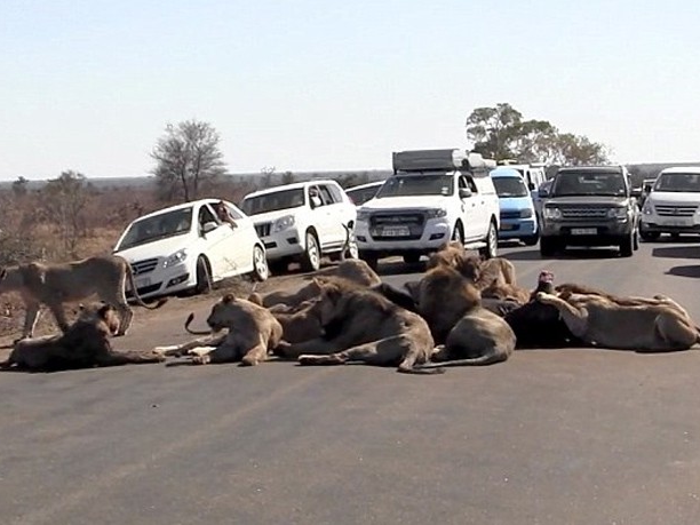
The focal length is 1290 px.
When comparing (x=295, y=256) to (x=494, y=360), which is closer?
(x=494, y=360)

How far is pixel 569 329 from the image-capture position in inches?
529

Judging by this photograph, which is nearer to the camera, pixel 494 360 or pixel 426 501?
pixel 426 501

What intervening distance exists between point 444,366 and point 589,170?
1992 centimetres

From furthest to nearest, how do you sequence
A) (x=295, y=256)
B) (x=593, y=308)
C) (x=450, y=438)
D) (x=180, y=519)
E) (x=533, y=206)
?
(x=533, y=206)
(x=295, y=256)
(x=593, y=308)
(x=450, y=438)
(x=180, y=519)

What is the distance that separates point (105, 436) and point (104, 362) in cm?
375

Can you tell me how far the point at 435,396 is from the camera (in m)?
10.6

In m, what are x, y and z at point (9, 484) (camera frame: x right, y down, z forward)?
(-2.07, 1.35, 7.89)

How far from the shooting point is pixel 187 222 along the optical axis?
2253 cm

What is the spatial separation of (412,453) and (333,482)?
0.89 metres

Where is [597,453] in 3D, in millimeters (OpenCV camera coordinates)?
(1616, 1246, 8431)

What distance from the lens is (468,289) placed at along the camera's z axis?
526 inches

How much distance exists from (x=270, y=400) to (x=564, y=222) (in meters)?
19.2

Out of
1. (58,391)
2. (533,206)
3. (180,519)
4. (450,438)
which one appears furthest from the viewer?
(533,206)

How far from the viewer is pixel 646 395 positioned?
420 inches

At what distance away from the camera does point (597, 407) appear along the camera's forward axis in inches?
398

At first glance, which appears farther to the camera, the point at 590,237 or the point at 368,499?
the point at 590,237

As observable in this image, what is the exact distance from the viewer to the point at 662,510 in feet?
23.0

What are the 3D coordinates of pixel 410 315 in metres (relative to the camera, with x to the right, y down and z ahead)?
(0.59, 0.52, 12.73)

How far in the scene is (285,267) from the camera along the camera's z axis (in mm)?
27420

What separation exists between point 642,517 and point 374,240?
18476 mm

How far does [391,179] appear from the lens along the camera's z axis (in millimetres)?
27555

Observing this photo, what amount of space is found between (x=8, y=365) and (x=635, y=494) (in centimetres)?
777
